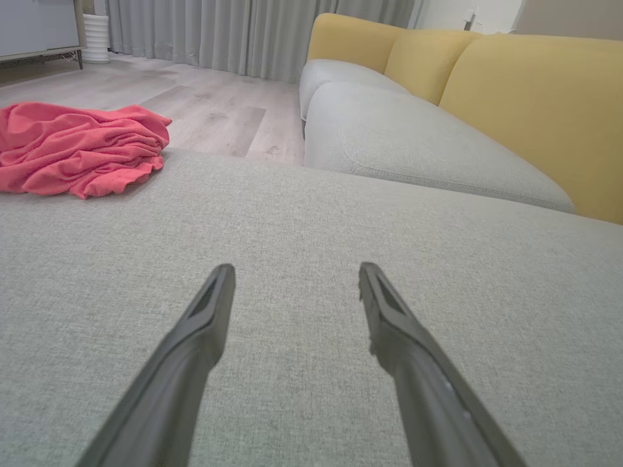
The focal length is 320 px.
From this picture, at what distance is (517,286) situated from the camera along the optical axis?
0.916 ft

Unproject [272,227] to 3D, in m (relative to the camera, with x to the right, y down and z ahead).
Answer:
(-0.035, -0.005, 0.288)

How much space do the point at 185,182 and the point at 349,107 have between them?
773 mm

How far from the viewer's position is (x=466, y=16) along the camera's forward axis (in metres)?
2.137

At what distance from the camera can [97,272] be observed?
0.687 feet

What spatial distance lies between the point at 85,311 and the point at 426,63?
80.25 inches

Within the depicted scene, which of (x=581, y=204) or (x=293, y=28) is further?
(x=293, y=28)

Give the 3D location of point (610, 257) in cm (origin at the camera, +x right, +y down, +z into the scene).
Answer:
(35.0, 2.8, 37.2)

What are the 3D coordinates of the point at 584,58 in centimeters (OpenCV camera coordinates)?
(70.7, -45.6, 83.5)

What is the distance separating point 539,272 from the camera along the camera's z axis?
30.4 centimetres

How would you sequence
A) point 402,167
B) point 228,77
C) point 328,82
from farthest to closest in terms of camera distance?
point 228,77 → point 328,82 → point 402,167

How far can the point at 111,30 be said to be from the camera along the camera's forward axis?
124.67 inches

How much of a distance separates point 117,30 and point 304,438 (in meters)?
4.235

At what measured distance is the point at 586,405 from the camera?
0.646 ft

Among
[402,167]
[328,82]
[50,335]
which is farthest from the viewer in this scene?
[328,82]

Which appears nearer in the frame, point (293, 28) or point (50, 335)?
point (50, 335)

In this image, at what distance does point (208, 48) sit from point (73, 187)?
3686 millimetres

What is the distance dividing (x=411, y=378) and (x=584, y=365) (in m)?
0.237

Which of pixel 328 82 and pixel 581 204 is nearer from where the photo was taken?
pixel 581 204

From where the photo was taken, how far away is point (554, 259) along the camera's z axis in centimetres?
33.5

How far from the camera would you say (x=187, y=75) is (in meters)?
2.852

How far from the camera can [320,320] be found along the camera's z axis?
211mm

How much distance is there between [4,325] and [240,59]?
148.87 inches
